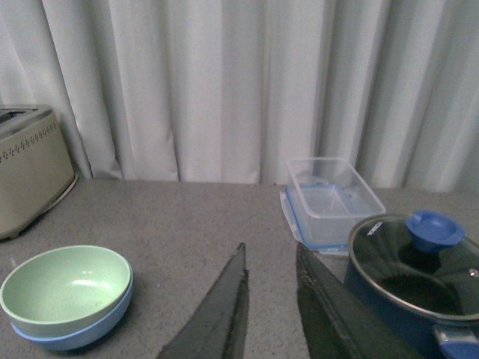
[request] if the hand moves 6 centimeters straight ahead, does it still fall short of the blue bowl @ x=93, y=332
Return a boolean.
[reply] true
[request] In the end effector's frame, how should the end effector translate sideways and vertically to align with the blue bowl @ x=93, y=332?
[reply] Aligning the claw with the blue bowl @ x=93, y=332 in the gripper frame takes 16.8 centimeters to the left and 23.4 centimeters down.
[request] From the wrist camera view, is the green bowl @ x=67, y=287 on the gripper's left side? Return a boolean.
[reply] true
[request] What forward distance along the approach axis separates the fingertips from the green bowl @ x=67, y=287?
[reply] 19.9 centimeters forward.
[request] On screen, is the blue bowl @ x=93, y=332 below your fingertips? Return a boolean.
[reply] True.
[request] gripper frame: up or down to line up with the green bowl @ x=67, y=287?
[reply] For pointing at the green bowl @ x=67, y=287, the required vertical shift in the gripper's frame is down.
